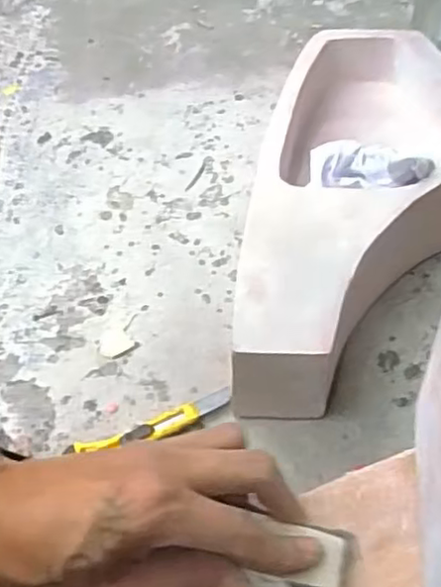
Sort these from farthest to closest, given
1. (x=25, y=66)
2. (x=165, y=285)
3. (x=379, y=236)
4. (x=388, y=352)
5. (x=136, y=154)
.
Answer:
(x=25, y=66) > (x=136, y=154) > (x=165, y=285) > (x=388, y=352) > (x=379, y=236)

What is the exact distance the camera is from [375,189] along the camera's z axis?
0.713 m

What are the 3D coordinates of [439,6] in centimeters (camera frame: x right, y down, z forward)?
(37.1, -48.7, 104.5)

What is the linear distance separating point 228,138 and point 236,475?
0.755 m

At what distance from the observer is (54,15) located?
1252 mm

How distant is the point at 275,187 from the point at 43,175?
40.7cm

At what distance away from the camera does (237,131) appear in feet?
3.281

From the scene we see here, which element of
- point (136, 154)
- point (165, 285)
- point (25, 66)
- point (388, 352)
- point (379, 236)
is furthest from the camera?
point (25, 66)

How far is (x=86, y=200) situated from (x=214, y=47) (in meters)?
0.445

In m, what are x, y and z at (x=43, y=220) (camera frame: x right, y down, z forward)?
(-0.246, -0.103, 0.897)

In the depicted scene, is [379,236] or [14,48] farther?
[14,48]

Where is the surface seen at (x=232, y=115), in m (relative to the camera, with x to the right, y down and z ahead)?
(0.019, -0.289, 1.022)

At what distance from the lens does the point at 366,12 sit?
1.191 m

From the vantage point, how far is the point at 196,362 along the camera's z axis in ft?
2.422

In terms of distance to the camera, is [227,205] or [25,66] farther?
[25,66]

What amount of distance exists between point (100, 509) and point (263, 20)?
45.10 inches

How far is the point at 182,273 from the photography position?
824 mm

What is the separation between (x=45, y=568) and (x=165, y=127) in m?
0.818

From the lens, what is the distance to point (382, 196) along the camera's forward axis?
698 mm

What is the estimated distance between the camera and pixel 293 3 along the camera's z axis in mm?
1261

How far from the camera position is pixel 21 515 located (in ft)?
0.952

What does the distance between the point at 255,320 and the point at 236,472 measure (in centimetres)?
31.0
